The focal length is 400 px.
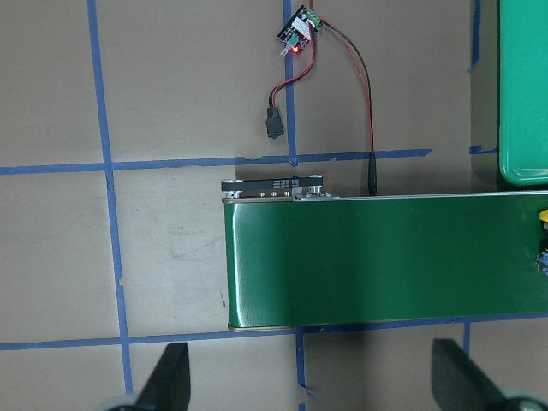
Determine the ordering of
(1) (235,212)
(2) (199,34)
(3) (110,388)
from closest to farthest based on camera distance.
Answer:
(1) (235,212) < (2) (199,34) < (3) (110,388)

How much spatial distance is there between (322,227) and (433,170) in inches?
7.36

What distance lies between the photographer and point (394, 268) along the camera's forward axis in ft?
1.55

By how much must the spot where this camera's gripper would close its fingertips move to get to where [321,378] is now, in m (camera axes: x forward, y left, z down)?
(0.407, -0.052, 0.188)

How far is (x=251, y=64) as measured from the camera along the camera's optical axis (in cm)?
50.3

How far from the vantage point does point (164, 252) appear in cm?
53.2

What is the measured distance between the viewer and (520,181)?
1.678 ft

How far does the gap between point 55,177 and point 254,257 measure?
28.1 cm

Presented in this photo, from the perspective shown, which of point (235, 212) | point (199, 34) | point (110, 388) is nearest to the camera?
point (235, 212)

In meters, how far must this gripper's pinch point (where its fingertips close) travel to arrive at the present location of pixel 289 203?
0.30

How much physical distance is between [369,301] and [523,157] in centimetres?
29.0

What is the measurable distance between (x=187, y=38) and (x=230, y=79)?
7.3 cm

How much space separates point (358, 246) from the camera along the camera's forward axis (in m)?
0.47

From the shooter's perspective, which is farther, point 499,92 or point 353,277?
point 499,92

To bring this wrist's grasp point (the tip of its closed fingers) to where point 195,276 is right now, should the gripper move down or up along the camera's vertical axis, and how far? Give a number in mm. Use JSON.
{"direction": "down", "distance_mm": 37}

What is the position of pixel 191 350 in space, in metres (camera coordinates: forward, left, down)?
(0.553, 0.118, 0.200)

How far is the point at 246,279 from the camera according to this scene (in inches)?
18.35

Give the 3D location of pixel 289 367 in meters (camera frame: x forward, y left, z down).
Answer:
(0.563, -0.019, 0.228)

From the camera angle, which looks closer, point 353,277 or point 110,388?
point 353,277

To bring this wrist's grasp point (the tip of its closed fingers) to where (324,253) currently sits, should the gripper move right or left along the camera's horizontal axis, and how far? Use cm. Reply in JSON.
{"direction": "right", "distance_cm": 4.5}

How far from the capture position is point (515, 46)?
1.674ft

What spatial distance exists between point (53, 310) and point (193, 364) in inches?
7.97

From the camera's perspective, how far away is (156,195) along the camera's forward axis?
1.707 ft

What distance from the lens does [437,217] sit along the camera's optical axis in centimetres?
46.7

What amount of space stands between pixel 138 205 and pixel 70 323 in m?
0.19

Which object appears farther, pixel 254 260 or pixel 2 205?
pixel 2 205

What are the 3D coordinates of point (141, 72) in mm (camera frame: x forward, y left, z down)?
(498, 169, -169)
